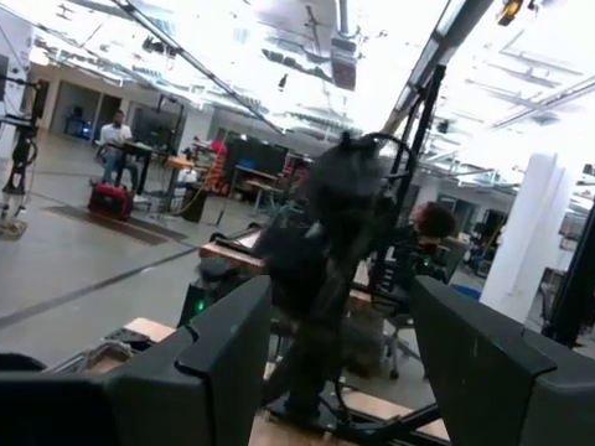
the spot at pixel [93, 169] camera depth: 5.80 meters
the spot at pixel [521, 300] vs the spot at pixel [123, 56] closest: the spot at pixel [521, 300]
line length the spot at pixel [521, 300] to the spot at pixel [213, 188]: 4.19 meters
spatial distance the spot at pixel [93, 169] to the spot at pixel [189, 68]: 1.97 meters
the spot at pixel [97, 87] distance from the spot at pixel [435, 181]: 4.87 meters
